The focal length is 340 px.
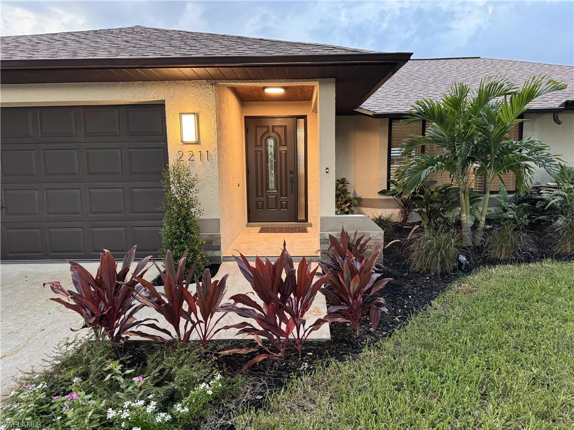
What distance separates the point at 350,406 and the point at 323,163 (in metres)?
3.44

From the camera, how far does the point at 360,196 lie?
8086 millimetres

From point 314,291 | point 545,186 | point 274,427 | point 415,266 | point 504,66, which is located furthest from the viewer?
point 504,66

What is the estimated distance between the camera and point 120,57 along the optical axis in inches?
159

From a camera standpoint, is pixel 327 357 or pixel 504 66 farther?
pixel 504 66

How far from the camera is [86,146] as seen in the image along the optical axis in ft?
16.4

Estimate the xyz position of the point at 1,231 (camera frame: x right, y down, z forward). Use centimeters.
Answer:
(-438, 25, 517)

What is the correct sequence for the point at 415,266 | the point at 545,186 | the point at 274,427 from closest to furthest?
the point at 274,427 → the point at 415,266 → the point at 545,186

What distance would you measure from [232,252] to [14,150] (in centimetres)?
359

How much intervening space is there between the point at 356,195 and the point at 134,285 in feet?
21.0

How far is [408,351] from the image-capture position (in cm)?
249

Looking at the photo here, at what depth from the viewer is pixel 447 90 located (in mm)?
7992

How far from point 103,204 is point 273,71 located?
125 inches

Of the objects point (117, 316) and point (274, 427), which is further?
point (117, 316)

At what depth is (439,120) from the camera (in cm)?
477

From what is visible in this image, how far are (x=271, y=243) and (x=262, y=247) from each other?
336mm

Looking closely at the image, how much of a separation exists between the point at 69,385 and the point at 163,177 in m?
3.09

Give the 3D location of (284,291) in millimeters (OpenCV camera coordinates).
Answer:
(-19, 571, 2494)

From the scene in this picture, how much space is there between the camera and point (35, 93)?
4777mm

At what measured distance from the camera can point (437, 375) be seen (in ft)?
7.04

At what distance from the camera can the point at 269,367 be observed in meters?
2.39

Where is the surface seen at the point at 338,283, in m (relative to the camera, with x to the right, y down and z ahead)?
(0.44, 0.59, 2.89)

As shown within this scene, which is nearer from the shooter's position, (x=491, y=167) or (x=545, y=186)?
(x=491, y=167)
